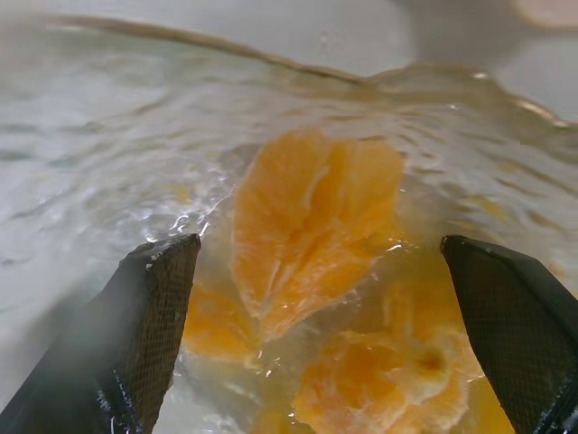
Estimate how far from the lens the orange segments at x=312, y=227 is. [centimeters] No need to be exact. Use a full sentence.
The orange segments at x=312, y=227 has a depth from the camera of 9 centimeters.

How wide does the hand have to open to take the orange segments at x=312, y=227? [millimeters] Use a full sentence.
A gripper closing on the orange segments at x=312, y=227 needs an opening of about 39 millimeters.

